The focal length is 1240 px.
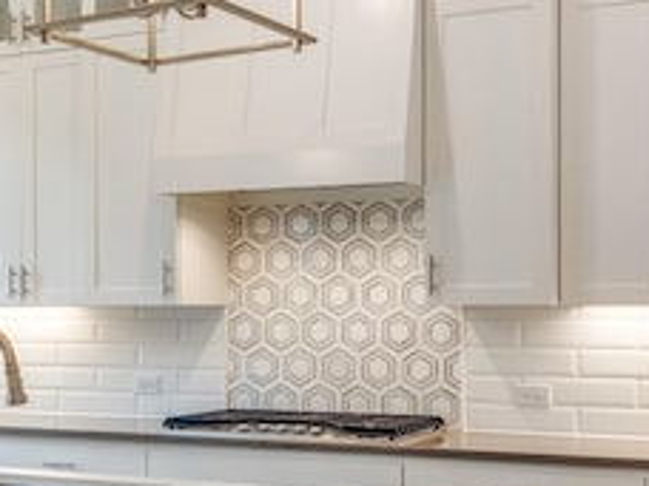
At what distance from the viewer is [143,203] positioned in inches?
179

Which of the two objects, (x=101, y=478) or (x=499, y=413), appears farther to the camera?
(x=499, y=413)

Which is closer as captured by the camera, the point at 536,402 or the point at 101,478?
the point at 101,478

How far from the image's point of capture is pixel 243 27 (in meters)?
4.23

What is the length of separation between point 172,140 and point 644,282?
5.41 feet

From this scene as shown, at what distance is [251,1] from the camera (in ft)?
14.0

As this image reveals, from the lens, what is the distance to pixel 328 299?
4531 millimetres

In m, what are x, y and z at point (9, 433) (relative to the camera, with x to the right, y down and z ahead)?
(-1.14, 0.69, 4.38)

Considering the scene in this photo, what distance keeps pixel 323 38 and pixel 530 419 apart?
1.45 meters

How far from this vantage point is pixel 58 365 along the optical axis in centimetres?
504

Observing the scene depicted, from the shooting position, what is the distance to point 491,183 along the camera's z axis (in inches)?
156

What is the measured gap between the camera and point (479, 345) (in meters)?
4.29

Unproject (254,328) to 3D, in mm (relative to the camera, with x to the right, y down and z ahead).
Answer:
(-267, 325, 4667)

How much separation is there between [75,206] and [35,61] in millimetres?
611

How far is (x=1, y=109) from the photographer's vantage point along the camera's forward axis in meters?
4.85

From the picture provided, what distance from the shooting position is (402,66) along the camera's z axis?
4006 millimetres

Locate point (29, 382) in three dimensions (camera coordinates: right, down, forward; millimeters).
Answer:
(-1244, 588, 5118)

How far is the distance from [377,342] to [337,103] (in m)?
0.90

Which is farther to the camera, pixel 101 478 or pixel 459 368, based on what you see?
pixel 459 368

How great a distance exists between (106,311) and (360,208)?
1.17 m

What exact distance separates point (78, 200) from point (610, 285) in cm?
200
